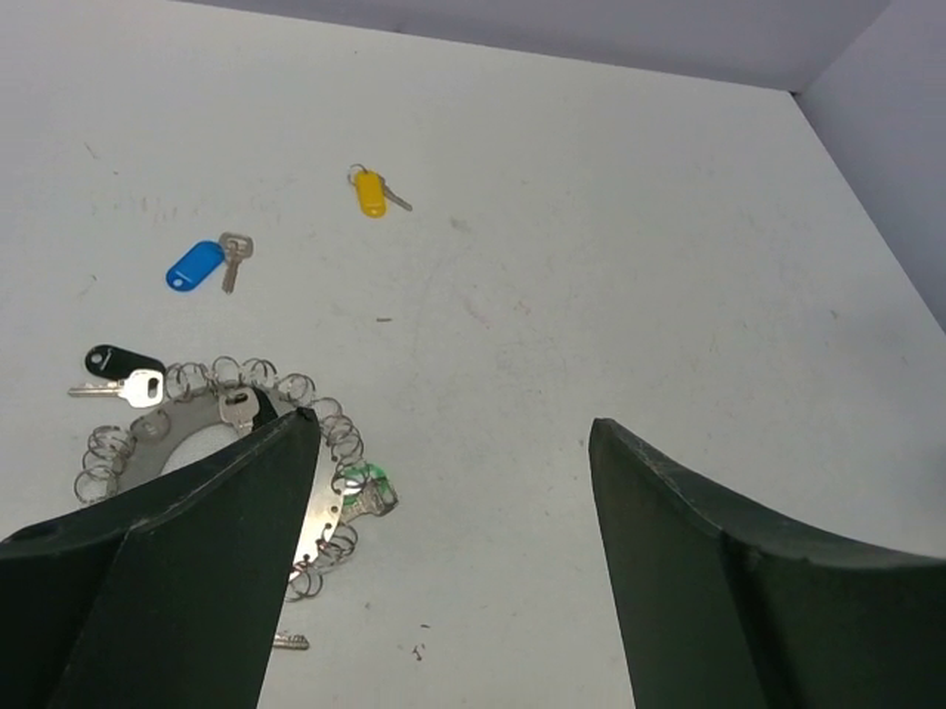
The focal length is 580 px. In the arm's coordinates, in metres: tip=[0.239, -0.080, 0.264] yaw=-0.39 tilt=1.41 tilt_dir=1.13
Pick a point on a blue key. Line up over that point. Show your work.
Blue key: at (204, 254)
Going straight down, the gripper lands at: (325, 579)
Offset right in the image ≈ -0.119 m
Offset up in the image ≈ 0.216 m
Image right, in the arm's axes = (cos(yaw), sin(yaw)) = (cos(-0.39), sin(-0.39)) = (0.925, -0.380)
Image up, in the arm's axes = (-sin(yaw), cos(yaw)) = (0.380, 0.925)
Move = offset right × image right + offset up × image up = -0.119 × (0.925, -0.380) + 0.216 × (0.380, 0.925) = (-0.028, 0.245) m
Target = tip + move = (0.239, -0.080) + (-0.028, 0.245) = (0.211, 0.165) m
Distance to move = √((-0.028)² + 0.245²) = 0.247 m
Lined up to begin with (within 0.02 m)? 0.247 ≥ 0.02, so no
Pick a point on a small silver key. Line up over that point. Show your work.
Small silver key: at (142, 387)
Going straight down, the gripper lands at: (325, 579)
Offset right in the image ≈ -0.132 m
Offset up in the image ≈ 0.107 m
Image right, in the arm's axes = (cos(yaw), sin(yaw)) = (cos(-0.39), sin(-0.39)) = (0.925, -0.380)
Image up, in the arm's axes = (-sin(yaw), cos(yaw)) = (0.380, 0.925)
Move = offset right × image right + offset up × image up = -0.132 × (0.925, -0.380) + 0.107 × (0.380, 0.925) = (-0.081, 0.149) m
Target = tip + move = (0.239, -0.080) + (-0.081, 0.149) = (0.158, 0.069) m
Distance to move = √((-0.081)² + 0.149²) = 0.170 m
Lined up to begin with (within 0.02 m)? 0.170 ≥ 0.02, so no
